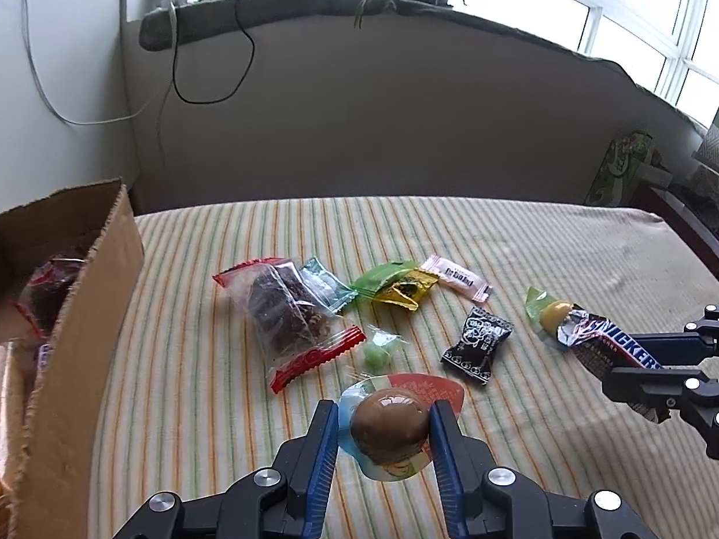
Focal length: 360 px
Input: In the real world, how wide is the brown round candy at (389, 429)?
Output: 26 mm
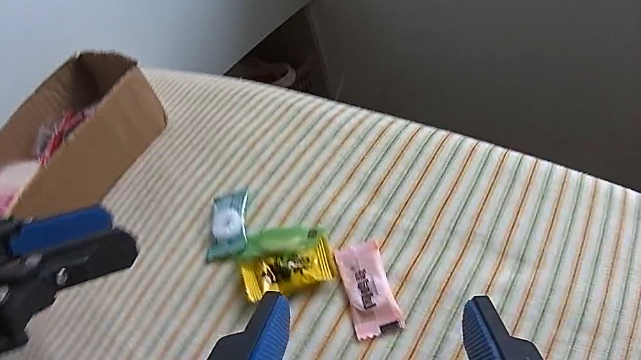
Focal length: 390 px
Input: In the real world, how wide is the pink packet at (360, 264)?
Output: 20 mm
